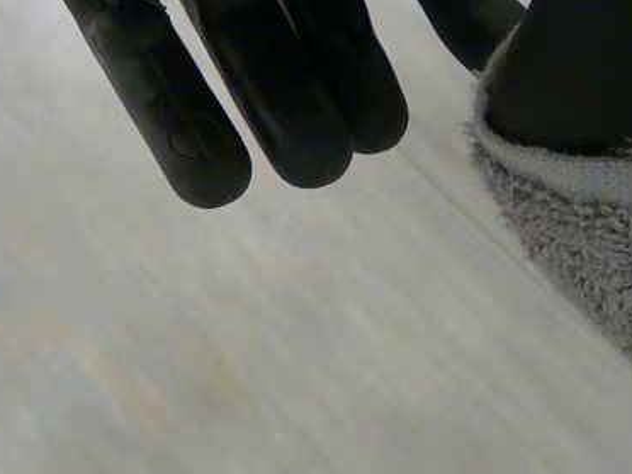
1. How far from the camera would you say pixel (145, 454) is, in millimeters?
537 mm
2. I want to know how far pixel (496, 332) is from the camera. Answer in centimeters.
54.7 cm
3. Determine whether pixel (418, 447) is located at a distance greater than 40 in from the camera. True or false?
false
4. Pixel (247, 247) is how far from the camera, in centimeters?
56.6 cm
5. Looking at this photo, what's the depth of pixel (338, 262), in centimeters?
56.1 cm
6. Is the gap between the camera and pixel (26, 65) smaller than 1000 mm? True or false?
true
